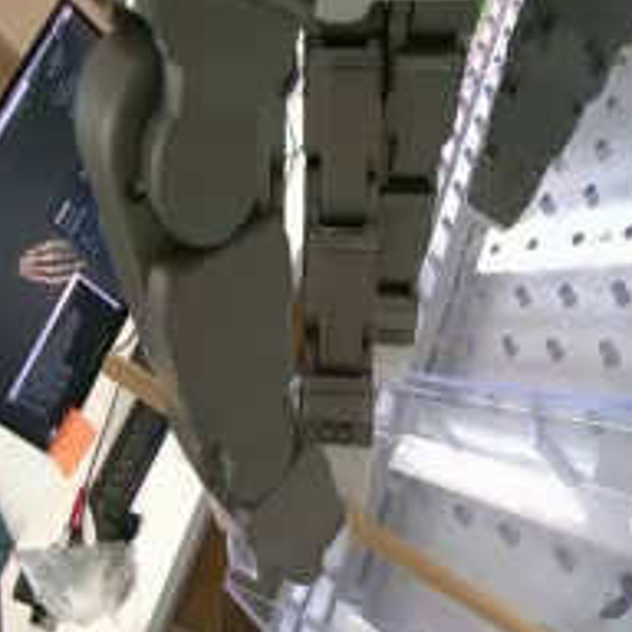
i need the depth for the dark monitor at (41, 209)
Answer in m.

0.795

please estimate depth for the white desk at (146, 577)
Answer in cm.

55.0

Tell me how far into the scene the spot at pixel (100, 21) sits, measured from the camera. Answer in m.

2.208

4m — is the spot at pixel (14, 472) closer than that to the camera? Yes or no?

Yes.

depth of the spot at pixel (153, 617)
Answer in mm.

505

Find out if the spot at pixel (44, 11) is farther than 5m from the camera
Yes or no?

No.

